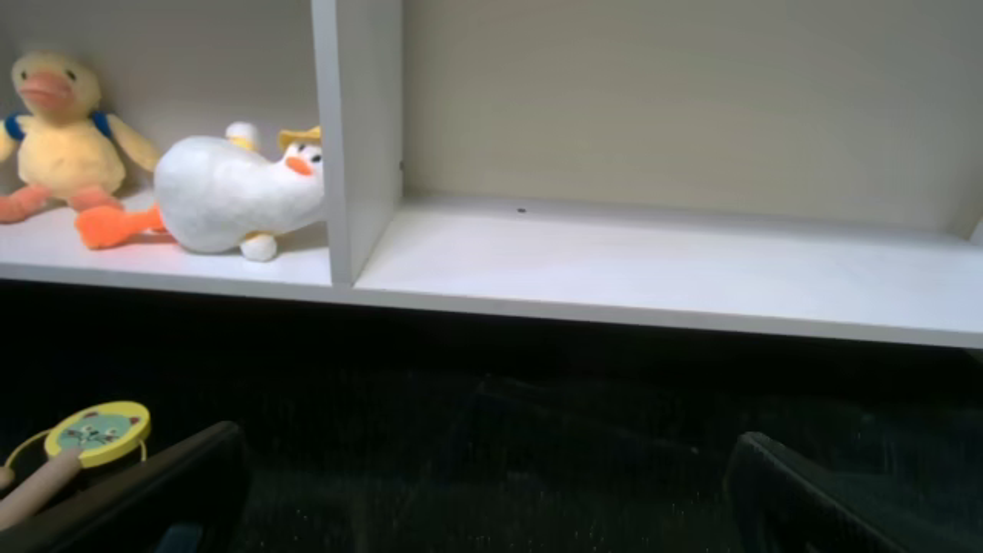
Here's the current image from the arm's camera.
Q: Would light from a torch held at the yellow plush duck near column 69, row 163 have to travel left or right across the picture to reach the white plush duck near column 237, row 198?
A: right
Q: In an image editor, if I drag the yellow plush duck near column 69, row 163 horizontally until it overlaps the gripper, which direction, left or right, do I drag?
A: right
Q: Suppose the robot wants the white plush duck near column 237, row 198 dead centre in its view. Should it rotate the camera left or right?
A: left
